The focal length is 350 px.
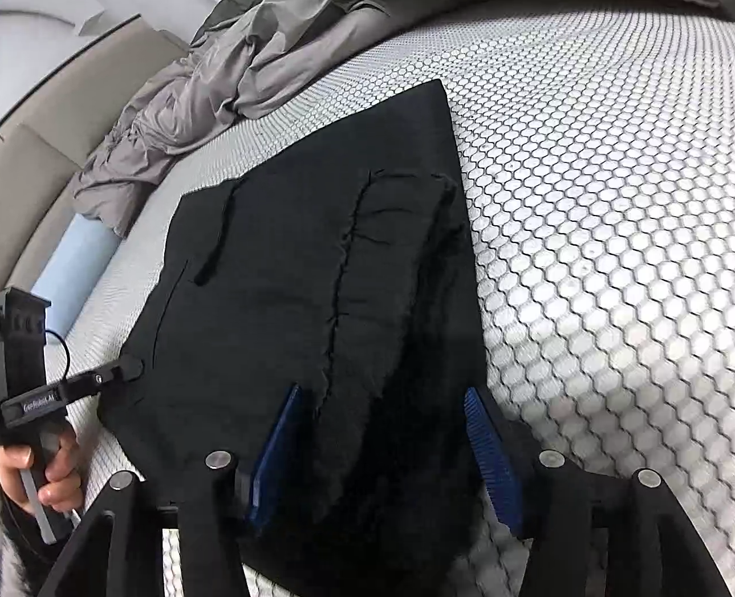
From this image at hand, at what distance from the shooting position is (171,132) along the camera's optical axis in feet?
2.309

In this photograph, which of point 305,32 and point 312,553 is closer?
point 312,553

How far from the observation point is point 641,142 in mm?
139

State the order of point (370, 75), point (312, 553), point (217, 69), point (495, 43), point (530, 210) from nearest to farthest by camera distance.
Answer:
point (312, 553), point (530, 210), point (495, 43), point (370, 75), point (217, 69)

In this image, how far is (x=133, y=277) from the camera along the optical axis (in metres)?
0.503

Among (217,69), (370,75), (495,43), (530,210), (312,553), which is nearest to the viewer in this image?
(312,553)

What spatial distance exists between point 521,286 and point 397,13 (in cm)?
55.3

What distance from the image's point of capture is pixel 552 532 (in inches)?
1.85

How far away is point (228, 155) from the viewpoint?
542mm

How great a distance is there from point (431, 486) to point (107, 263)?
96.9 cm

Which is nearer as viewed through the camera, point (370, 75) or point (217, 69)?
point (370, 75)

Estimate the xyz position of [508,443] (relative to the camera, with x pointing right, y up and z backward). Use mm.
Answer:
(36, -38, -79)

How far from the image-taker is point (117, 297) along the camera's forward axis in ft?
1.669

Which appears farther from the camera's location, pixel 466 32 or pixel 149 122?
pixel 149 122

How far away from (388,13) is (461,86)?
0.330 meters

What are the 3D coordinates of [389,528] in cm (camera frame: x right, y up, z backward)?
(0.7, -8.2, -10.5)

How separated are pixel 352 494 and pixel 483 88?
0.301 m

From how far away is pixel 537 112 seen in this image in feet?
0.643

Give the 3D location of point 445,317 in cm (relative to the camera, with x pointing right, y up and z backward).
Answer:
(3.2, -0.8, -14.1)

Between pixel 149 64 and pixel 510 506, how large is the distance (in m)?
2.092

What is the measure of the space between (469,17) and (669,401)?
53.7 cm

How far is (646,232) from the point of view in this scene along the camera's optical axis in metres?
0.117

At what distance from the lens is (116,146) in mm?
769
